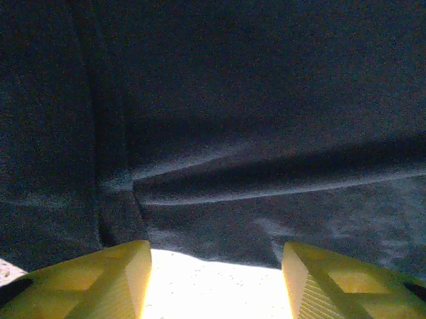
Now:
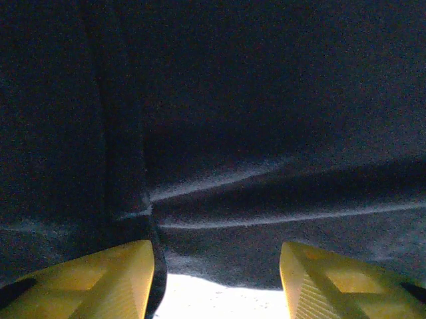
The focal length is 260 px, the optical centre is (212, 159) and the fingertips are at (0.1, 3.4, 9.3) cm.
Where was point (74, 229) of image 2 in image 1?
[70, 199]
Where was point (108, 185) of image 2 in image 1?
[98, 164]
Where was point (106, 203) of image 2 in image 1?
[96, 179]
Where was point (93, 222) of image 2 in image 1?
[86, 194]
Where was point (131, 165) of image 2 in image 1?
[116, 148]
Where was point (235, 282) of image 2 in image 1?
[213, 256]
